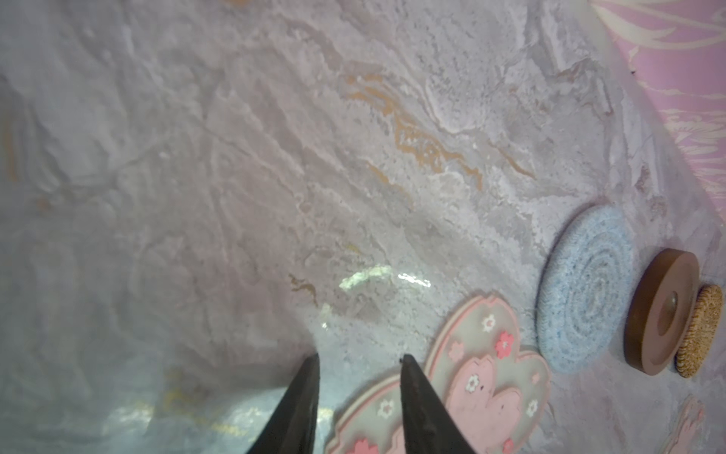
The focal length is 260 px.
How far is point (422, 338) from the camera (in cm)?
12.0
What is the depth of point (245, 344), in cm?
8.6
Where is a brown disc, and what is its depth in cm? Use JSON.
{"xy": [661, 325], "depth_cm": 23.3}
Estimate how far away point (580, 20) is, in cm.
13.3
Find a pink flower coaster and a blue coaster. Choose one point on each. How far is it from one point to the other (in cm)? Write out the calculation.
Pink flower coaster: at (490, 380), depth ≈ 14.7 cm
Blue coaster: at (586, 289), depth ≈ 16.5 cm
Offset across the image ≈ 8.5 cm
Depth offset = 16.5 − 14.7 = 1.8 cm
Distance = √(offset across the image² + depth offset²) = √(8.5² + 1.8²) = 8.7 cm
